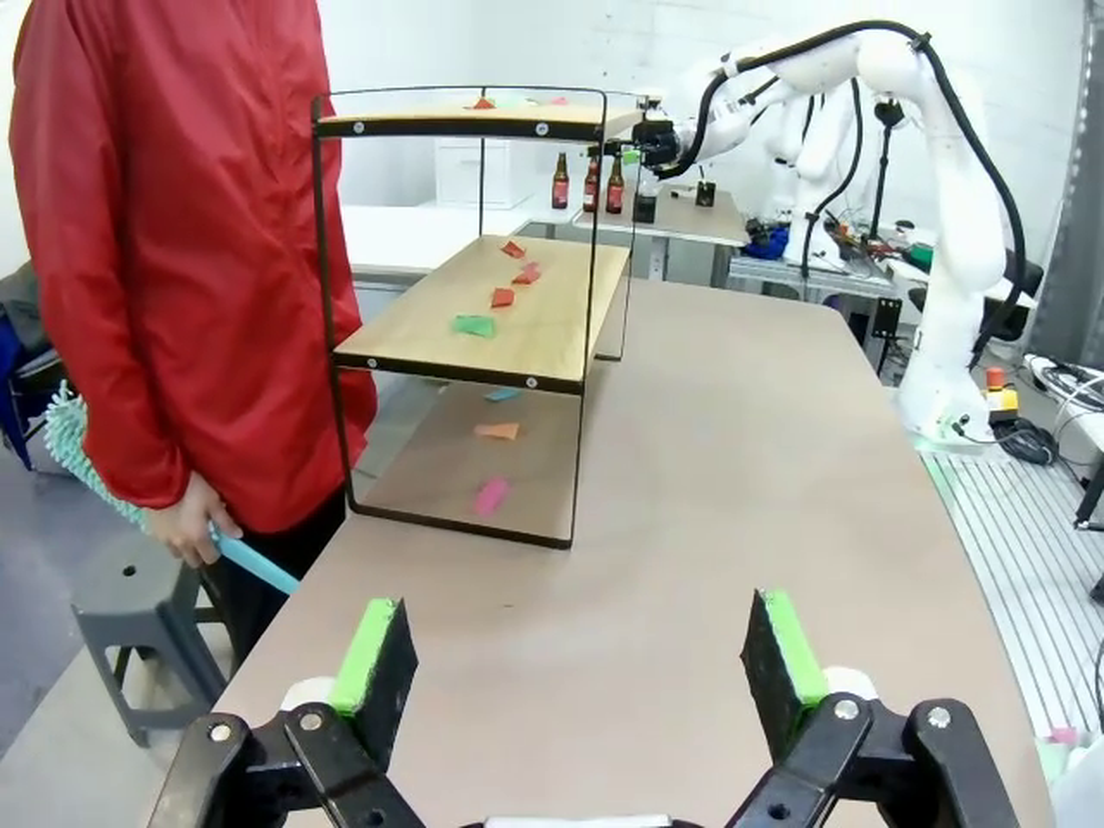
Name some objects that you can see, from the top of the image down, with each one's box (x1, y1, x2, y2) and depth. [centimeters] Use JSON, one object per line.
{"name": "white box", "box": [436, 138, 538, 209], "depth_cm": 209.2}
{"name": "brown glass bottle", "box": [552, 152, 569, 209], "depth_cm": 219.8}
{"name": "brown glass bottle", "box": [605, 155, 624, 214], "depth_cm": 222.0}
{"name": "red paper scrap", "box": [492, 288, 514, 309], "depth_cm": 58.3}
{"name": "green paper scrap", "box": [452, 314, 495, 338], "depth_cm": 52.0}
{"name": "orange paper scrap", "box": [474, 423, 519, 442], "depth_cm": 69.4}
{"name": "pink paper scrap", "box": [474, 476, 509, 518], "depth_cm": 58.5}
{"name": "gray plastic stool", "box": [72, 535, 226, 747], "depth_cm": 97.5}

